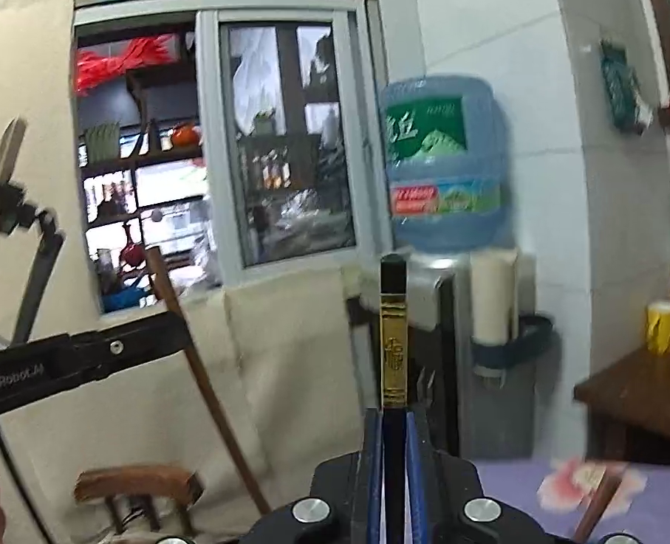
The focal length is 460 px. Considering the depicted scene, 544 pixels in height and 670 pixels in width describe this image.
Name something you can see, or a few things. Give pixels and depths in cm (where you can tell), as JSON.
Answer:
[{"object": "black chopstick", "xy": [394, 491]}, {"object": "wooden counter", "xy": [636, 388], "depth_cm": 73.7}]

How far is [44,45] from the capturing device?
2.651ft

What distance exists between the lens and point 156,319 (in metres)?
0.189

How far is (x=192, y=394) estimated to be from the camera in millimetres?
1015

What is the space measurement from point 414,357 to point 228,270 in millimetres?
476

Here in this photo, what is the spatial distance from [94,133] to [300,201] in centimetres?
59.3

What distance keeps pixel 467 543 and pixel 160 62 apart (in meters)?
1.249

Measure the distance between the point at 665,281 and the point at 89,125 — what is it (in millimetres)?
1553

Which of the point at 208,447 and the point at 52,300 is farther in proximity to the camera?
the point at 208,447

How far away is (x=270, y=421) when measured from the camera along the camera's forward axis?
1.101 meters

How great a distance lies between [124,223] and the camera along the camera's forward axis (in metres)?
1.092

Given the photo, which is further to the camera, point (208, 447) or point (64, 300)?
point (208, 447)

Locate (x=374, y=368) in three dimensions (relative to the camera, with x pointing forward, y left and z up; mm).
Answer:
(1185, -102, -256)

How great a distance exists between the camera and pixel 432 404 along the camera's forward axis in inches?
38.12

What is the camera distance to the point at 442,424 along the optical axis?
0.930 metres

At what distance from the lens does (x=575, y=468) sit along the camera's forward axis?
21.42 inches

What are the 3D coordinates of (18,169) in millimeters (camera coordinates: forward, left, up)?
(826, 719, 240)

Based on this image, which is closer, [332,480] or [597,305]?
[332,480]
